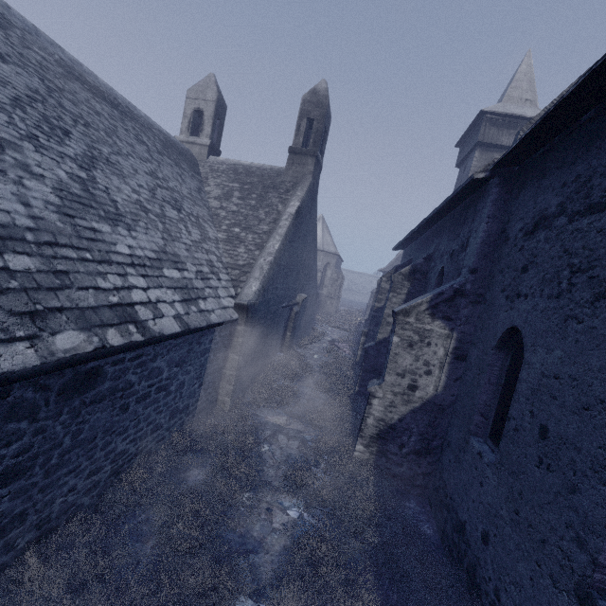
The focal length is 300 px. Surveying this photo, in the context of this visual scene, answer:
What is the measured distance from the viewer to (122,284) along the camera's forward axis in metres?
4.88

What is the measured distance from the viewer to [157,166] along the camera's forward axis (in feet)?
31.3

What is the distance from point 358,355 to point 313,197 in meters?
8.12

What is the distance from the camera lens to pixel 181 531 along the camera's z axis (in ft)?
14.6

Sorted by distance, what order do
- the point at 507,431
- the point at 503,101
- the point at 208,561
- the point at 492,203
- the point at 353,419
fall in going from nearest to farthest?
the point at 208,561 < the point at 507,431 < the point at 492,203 < the point at 353,419 < the point at 503,101

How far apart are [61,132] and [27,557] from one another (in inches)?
272

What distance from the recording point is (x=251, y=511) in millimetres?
5340

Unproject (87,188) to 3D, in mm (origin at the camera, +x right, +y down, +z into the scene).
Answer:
(-3966, -2101, 5578)

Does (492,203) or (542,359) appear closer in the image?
(542,359)

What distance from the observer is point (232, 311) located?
7.97 metres

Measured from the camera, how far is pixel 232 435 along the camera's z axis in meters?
7.05

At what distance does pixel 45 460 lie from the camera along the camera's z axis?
11.8 ft

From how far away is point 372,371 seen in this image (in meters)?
11.1

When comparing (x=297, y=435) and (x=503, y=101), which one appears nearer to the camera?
(x=297, y=435)

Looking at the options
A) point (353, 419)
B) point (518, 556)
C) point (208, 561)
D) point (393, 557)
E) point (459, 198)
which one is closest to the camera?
point (518, 556)

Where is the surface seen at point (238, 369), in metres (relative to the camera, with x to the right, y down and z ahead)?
(-1.79, 1.84, 8.34)

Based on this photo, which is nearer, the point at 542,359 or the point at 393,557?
the point at 542,359

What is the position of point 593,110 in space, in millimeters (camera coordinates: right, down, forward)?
(3977, -2641, 4152)

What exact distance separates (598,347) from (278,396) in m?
8.46

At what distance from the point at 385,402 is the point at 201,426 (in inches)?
167

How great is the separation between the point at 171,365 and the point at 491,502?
18.7ft

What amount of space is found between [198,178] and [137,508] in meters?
12.1

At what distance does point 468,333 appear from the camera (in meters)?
6.46
